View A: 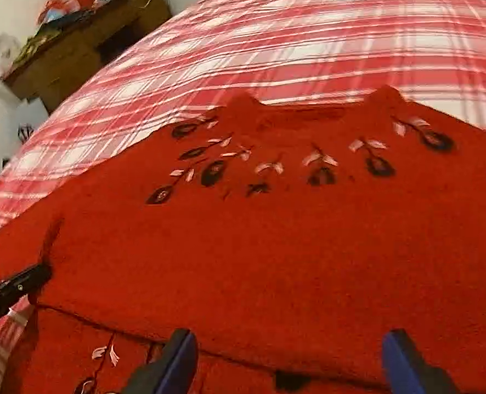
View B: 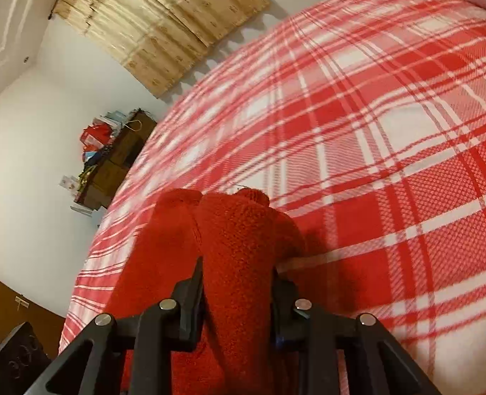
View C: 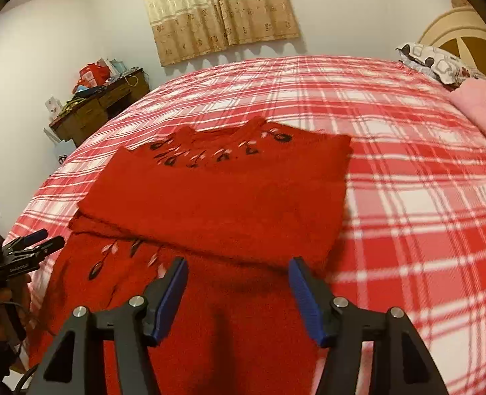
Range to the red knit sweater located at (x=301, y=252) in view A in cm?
around 19.5cm
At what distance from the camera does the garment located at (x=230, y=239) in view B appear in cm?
around 9.0cm
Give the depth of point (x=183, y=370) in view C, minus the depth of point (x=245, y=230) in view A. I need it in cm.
-12.1cm
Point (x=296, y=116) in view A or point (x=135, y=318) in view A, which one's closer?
point (x=135, y=318) in view A
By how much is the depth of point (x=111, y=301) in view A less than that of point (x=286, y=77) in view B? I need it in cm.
7.9cm
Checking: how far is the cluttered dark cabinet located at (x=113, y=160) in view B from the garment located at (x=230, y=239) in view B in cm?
around 213.1cm
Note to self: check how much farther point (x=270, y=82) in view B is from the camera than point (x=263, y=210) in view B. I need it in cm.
around 23.6cm
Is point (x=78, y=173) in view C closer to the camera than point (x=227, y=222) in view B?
no
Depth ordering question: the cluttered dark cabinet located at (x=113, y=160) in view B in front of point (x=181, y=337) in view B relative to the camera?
no
